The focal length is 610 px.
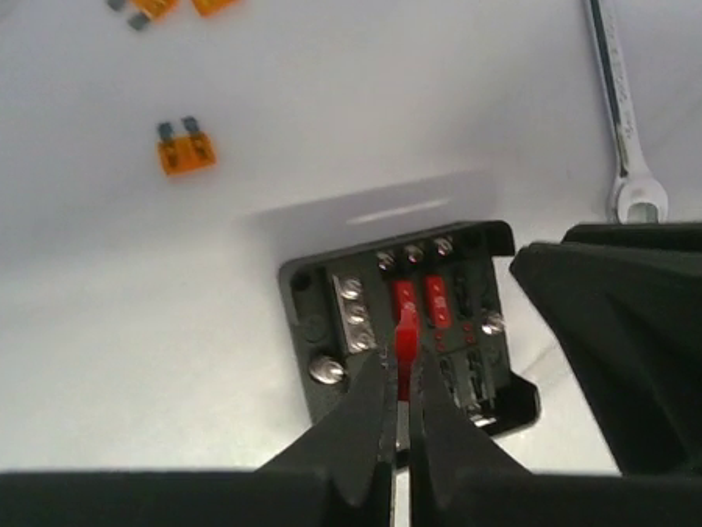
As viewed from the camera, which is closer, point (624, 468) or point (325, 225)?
point (624, 468)

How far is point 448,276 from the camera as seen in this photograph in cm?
23.7

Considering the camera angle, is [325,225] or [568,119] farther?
[568,119]

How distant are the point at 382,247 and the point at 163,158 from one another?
86 mm

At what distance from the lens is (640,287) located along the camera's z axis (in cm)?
15.3

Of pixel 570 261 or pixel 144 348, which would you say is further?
pixel 144 348

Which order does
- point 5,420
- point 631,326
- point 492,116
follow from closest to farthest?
point 631,326, point 5,420, point 492,116

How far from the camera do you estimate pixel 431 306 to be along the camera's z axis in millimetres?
232

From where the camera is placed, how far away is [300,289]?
23.1cm

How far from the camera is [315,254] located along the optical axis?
0.798ft

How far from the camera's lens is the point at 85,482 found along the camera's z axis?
0.115 ft

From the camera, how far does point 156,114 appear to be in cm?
22.9

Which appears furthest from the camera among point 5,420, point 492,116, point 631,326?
point 492,116

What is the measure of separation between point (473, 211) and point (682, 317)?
128 mm

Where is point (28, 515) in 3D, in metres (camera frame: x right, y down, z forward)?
(-0.017, 0.014, 0.034)

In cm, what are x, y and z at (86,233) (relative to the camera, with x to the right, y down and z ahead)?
(-9.4, -1.1, 22.6)

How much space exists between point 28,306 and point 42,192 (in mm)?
40

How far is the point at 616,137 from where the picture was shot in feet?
0.91

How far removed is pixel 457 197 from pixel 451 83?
4.8 cm

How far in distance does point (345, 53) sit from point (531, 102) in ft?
0.28

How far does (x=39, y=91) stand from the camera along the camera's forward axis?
0.22m

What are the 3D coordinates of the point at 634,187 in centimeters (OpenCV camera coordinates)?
(13.3, -3.6, 27.7)

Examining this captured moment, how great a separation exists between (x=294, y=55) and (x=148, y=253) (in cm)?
9.3
